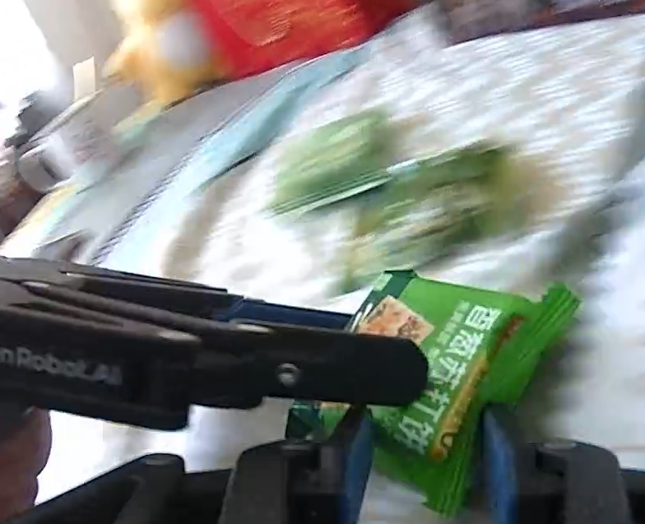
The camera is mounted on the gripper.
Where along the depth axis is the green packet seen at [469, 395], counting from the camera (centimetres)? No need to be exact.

about 12 centimetres

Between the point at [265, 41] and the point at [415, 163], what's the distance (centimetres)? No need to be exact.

about 43 centimetres

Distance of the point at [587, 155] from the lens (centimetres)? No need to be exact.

about 22 centimetres

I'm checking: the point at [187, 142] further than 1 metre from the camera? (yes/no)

no

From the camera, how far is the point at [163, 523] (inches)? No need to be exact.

about 3 inches

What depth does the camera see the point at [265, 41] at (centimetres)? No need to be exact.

about 64 centimetres

